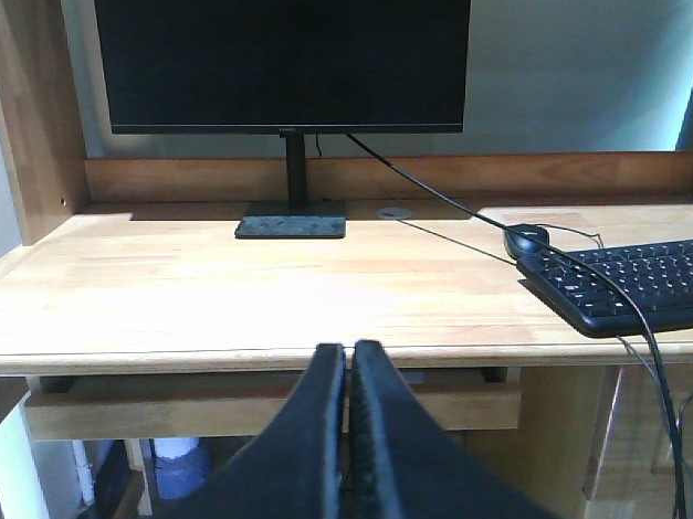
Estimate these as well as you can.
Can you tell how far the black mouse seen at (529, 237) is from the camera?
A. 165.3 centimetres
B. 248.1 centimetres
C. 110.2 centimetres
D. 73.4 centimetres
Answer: D. 73.4 centimetres
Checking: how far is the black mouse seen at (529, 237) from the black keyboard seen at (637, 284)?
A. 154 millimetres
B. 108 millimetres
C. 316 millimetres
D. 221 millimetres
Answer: A. 154 millimetres
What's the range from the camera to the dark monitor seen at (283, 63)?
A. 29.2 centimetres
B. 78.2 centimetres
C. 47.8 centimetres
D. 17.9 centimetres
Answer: B. 78.2 centimetres
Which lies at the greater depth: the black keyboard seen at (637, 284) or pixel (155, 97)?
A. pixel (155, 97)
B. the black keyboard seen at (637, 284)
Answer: A. pixel (155, 97)
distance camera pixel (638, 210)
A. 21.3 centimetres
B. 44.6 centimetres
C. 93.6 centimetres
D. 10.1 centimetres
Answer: C. 93.6 centimetres
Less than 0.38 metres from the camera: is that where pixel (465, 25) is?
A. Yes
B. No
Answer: B. No
